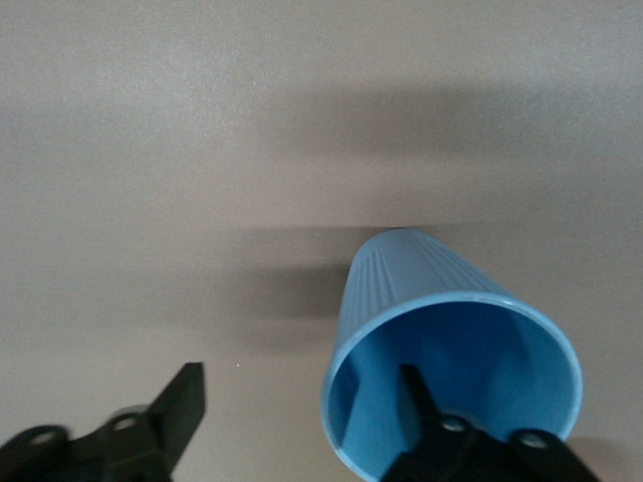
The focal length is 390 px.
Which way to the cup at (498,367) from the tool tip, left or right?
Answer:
right
